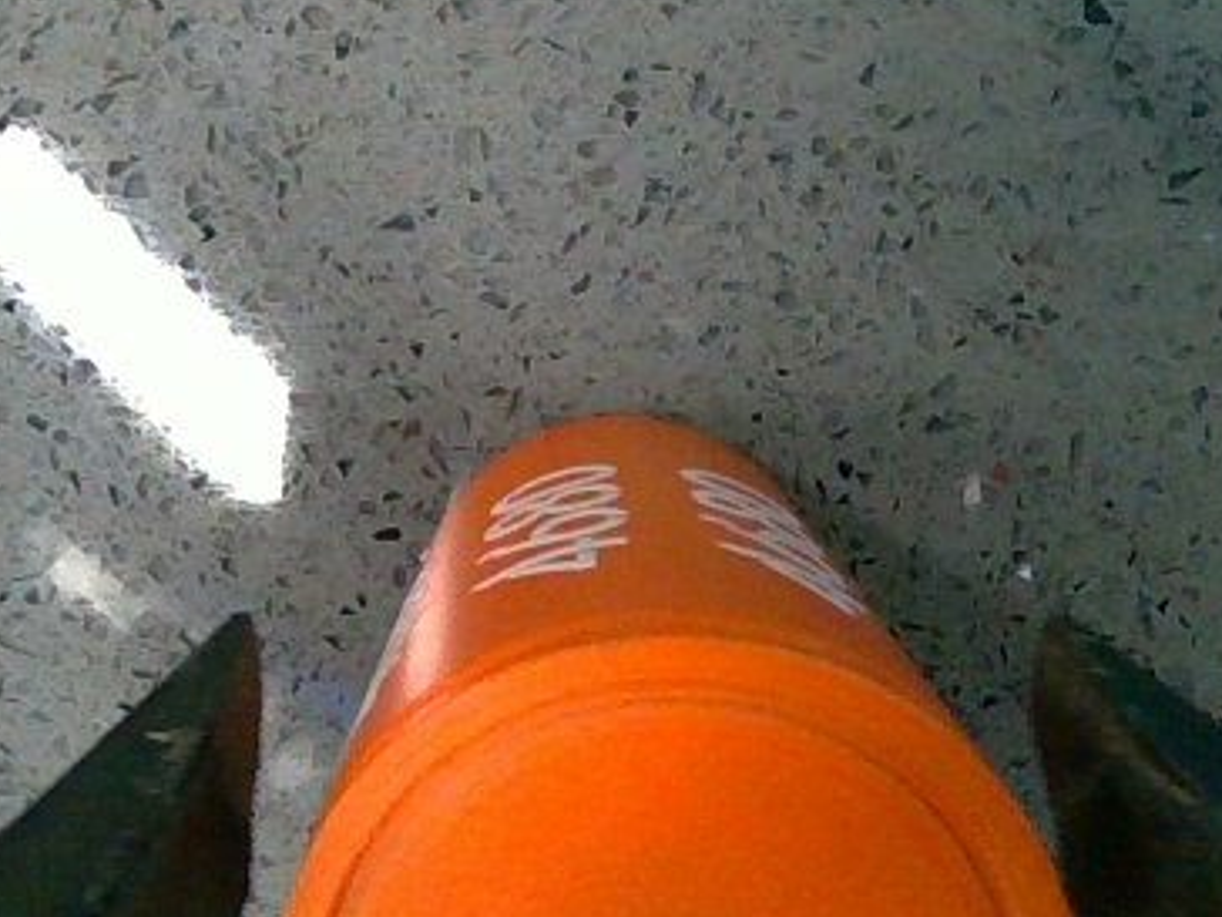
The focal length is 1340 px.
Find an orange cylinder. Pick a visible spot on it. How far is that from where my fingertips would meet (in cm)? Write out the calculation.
Where the fingertips would meet: at (617, 649), depth ≈ 10.0 cm
Orange cylinder: at (679, 875), depth ≈ 7.1 cm
Forward = object depth − fingertip depth = 7.1 − 10.0 = -2.9 cm
Right of the fingertips ≈ 0.1 cm
Down from the fingertips ≈ 0.6 cm
Straight-line distance = √(forward² + right² + down²) = √((-2.9)² + 0.1² + 0.6²) = 3.0 cm
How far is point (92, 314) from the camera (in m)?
0.15
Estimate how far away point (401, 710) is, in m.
0.07
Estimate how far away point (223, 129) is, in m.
0.15
